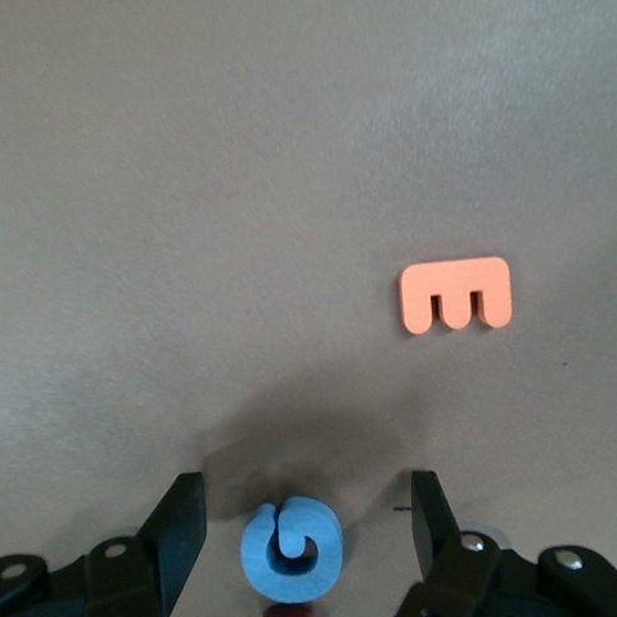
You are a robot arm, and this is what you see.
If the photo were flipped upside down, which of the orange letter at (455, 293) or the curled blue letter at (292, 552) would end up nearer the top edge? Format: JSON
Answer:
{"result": "the curled blue letter"}
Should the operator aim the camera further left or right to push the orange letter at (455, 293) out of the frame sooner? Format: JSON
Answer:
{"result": "left"}
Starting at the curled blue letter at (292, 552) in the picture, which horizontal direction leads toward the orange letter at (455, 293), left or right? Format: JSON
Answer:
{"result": "right"}
